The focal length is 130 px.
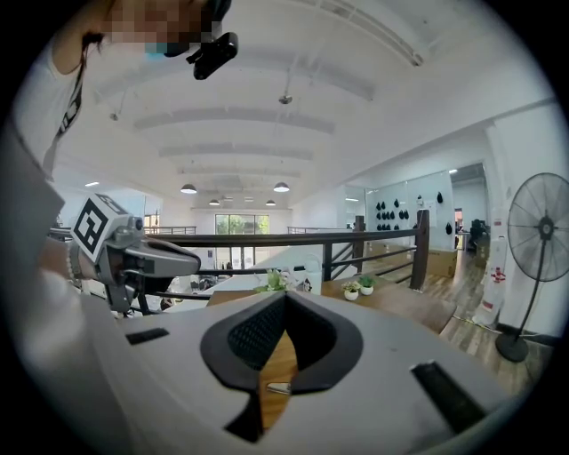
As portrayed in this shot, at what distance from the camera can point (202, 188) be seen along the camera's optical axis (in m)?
5.349

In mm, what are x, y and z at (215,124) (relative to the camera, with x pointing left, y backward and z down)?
(1837, -2831, -2632)

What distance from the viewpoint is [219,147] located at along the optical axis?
12.092 feet

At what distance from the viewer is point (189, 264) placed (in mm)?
145

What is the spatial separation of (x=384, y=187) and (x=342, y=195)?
62.05 inches

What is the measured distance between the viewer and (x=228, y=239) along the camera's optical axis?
0.778m

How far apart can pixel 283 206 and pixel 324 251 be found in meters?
5.071

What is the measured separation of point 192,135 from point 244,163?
200.0 centimetres

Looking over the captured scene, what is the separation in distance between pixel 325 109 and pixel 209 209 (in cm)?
576.7

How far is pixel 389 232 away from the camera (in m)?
1.107

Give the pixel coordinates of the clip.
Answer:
(279, 387)

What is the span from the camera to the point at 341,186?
3.794 m

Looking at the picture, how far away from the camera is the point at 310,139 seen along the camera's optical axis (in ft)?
11.658

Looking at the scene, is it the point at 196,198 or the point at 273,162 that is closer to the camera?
the point at 273,162

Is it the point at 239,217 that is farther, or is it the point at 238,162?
the point at 239,217

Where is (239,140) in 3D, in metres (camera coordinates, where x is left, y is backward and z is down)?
(1.367, -3.546, -2.513)

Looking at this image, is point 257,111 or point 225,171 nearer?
point 257,111

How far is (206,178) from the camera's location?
4.860 m
